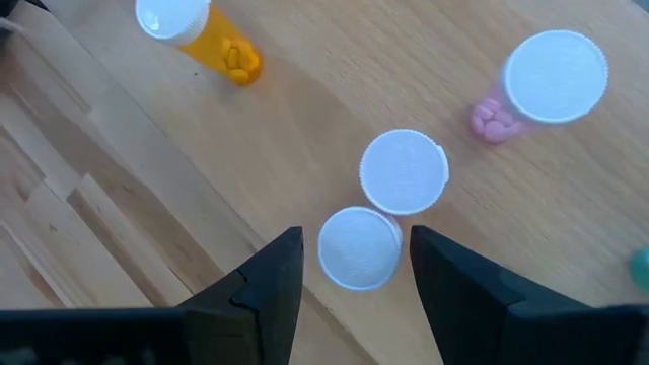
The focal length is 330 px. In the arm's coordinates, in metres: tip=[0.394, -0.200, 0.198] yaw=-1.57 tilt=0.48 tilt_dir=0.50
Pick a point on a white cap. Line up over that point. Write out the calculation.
White cap: pixel (361, 237)
Spot straight below the gripper: (362, 238)
Offset right in the picture ≈ 0.001 m
Offset up in the picture ≈ 0.001 m
Picture right, in the arm's axes = (cos(yaw), sin(yaw)) = (cos(-1.57), sin(-1.57)) = (0.001, -1.000)
Picture up, in the arm's axes = (-sin(yaw), cos(yaw)) = (1.000, 0.001)
Move = offset right * picture right + offset up * picture up = 0.001 * (0.001, -1.000) + 0.001 * (1.000, 0.001) = (0.001, -0.001) m
Target = tip + move = (0.394, -0.200) + (0.001, -0.001) = (0.395, -0.201) m
Length of the move = sqrt(0.001^2 + (-0.001)^2) = 0.001 m
Lined up to begin with (within 0.02 m)? 0.001 < 0.02, so yes
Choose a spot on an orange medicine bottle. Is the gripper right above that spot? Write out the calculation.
Orange medicine bottle: pixel (186, 23)
Spot straight below the gripper: (362, 238)
Offset right in the picture ≈ -0.061 m
Offset up in the picture ≈ 0.074 m
Picture right, in the arm's axes = (cos(yaw), sin(yaw)) = (cos(-1.57), sin(-1.57)) = (0.001, -1.000)
Picture up, in the arm's axes = (-sin(yaw), cos(yaw)) = (1.000, 0.001)
Move = offset right * picture right + offset up * picture up = -0.061 * (0.001, -1.000) + 0.074 * (1.000, 0.001) = (0.074, 0.061) m
Target = tip + move = (0.394, -0.200) + (0.074, 0.061) = (0.468, -0.139) m
Length of the move = sqrt(0.074^2 + 0.061^2) = 0.096 m
Lined up (within 0.02 m)? 0.096 >= 0.02, so no
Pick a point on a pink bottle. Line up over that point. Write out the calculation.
Pink bottle: pixel (549, 89)
Spot straight below the gripper: (362, 238)
Offset right in the picture ≈ 0.053 m
Offset up in the picture ≈ 0.043 m
Picture right, in the arm's axes = (cos(yaw), sin(yaw)) = (cos(-1.57), sin(-1.57)) = (0.001, -1.000)
Picture up, in the arm's axes = (-sin(yaw), cos(yaw)) = (1.000, 0.001)
Move = offset right * picture right + offset up * picture up = 0.053 * (0.001, -1.000) + 0.043 * (1.000, 0.001) = (0.043, -0.053) m
Target = tip + move = (0.394, -0.200) + (0.043, -0.053) = (0.437, -0.253) m
Length of the move = sqrt(0.043^2 + (-0.053)^2) = 0.068 m
Lined up to begin with (within 0.02 m)? 0.068 >= 0.02, so no
